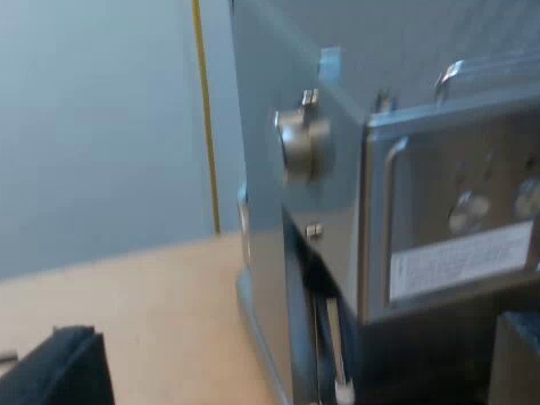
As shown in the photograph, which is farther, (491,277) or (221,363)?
(221,363)

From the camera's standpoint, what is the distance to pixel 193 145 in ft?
3.88

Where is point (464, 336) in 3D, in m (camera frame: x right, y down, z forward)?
(0.143, 0.098, 0.504)

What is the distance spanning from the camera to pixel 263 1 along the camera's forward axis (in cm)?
38.9

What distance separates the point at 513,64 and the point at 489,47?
29 mm

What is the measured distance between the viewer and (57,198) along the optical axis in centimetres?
115.9

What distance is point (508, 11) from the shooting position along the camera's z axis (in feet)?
1.15

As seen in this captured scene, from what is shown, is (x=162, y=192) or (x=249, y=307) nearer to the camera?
(x=249, y=307)

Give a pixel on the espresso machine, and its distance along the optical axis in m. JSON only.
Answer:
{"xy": [445, 187], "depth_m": 0.284}

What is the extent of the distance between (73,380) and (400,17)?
0.30 meters

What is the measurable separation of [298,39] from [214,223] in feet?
3.16

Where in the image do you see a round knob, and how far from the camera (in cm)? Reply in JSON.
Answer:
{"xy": [300, 141], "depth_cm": 33.5}

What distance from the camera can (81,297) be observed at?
695 millimetres

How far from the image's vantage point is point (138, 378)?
0.60 meters

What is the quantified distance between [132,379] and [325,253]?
318mm

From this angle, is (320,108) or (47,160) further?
(47,160)

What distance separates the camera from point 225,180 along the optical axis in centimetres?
122.4

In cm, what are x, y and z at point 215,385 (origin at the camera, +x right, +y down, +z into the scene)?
(-4.6, 15.6, 58.6)

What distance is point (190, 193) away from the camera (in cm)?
122.5
